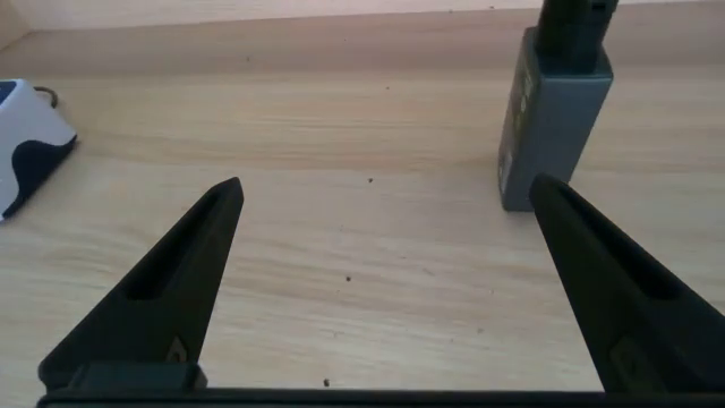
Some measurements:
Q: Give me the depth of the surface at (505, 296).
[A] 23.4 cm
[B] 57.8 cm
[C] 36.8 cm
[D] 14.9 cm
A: A
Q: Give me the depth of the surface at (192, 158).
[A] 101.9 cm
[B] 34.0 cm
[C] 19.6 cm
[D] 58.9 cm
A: B
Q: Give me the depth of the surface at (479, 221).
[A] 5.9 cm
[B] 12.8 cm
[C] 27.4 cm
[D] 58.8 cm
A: C
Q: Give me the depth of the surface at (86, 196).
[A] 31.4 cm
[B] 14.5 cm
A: A
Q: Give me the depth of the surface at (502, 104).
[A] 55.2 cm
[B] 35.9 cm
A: B
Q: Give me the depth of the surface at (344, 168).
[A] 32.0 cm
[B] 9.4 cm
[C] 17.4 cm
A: A
